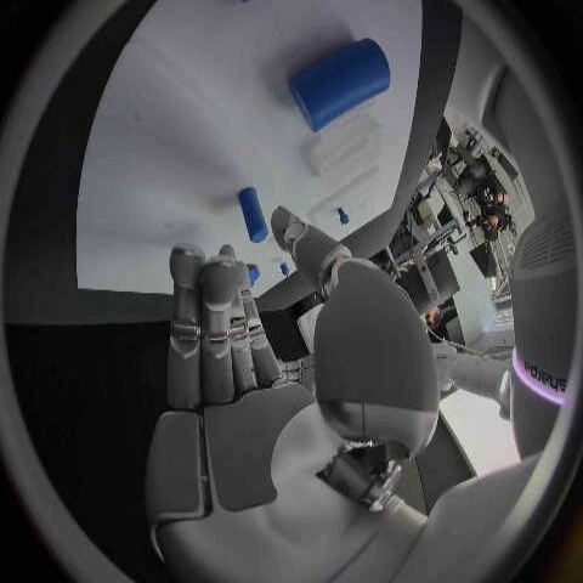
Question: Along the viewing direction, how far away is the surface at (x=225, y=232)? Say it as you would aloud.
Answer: One hundred seventy-four millimetres

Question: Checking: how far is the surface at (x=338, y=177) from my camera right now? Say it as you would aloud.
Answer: One hundred sixty-nine millimetres

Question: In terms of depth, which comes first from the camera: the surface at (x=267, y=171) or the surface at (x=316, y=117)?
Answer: The surface at (x=316, y=117)

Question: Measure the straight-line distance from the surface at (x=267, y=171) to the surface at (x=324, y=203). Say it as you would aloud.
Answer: Ninety-seven millimetres

